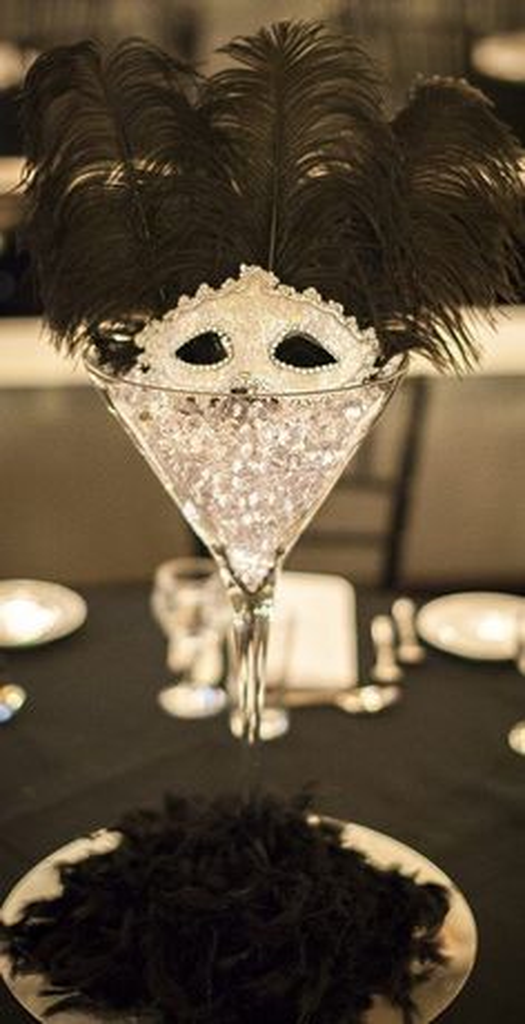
**0.04 feet: is the glass stem located at x=250, y=660 wider than that? Answer yes or no.**
yes

**What distance separates the glass stem located at x=250, y=660 from the camera?**
6.0 feet

**Give an estimate of the overall length of the silver beaded crown of mask.**
0.6 feet

